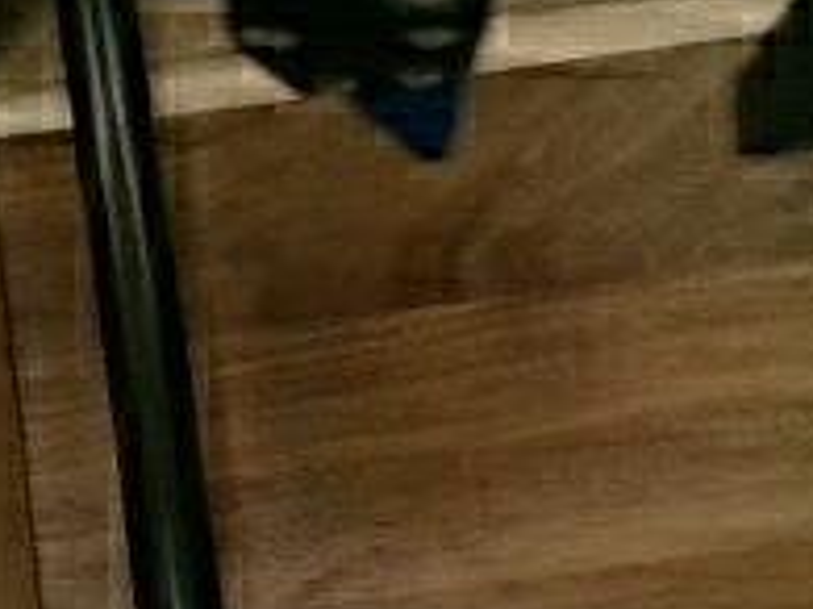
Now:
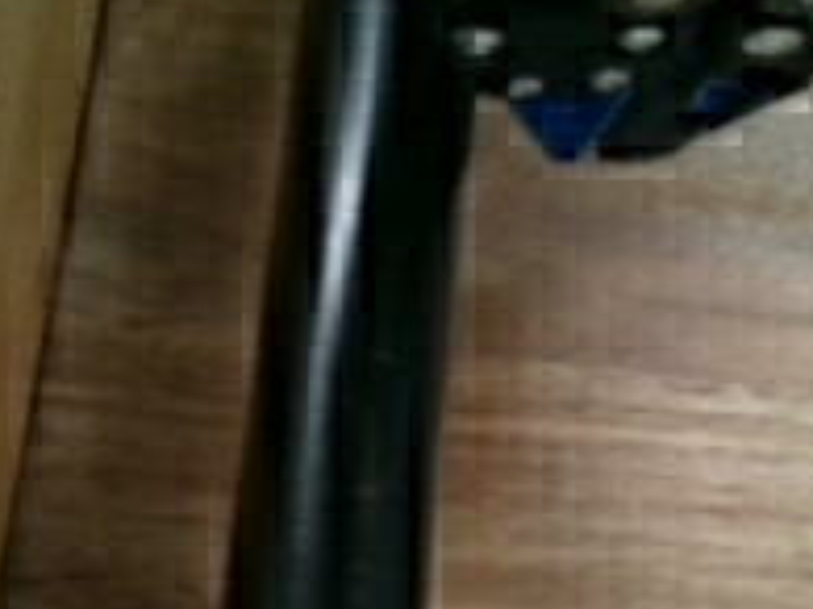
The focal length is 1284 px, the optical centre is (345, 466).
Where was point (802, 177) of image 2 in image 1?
[335, 195]
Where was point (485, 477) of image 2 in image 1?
[200, 404]
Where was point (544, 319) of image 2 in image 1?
[213, 312]
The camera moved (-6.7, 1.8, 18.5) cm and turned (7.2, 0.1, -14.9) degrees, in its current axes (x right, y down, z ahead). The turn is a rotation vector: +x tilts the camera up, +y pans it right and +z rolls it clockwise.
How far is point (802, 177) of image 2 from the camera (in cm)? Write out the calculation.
In image 1: (335, 195)
Lens distortion: small
With the camera's turn undone = (335, 195) rotated by (-7.2, -0.1, 14.9) degrees = (381, 364)
Shift in x = 381 - 802 = -421 px
Pixels from centre = 381 - 345 = 36 px
Depth = (focal length · move right - pixels from centre · move ahead) / shift = (1284 · (-6.7) - 36 · 18.5) / (-421) = (-8602.8 - 666) / (-421) = -9268.8 / (-421) = 22.0 cm
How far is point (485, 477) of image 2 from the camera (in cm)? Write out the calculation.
In image 1: (200, 404)
Lens distortion: small
With the camera's turn undone = (200, 404) rotated by (-7.2, -0.1, 14.9) degrees = (198, 528)
Shift in x = 198 - 485 = -287 px
Pixels from centre = 198 - 345 = -147 px
Depth = (focal length · move right - pixels from centre · move ahead) / shift = (1284 · (-6.7) - (-147) · 18.5) / (-287) = (-8602.8 - (-2719.5)) / (-287) = -5883.3 / (-287) = 20.5 cm
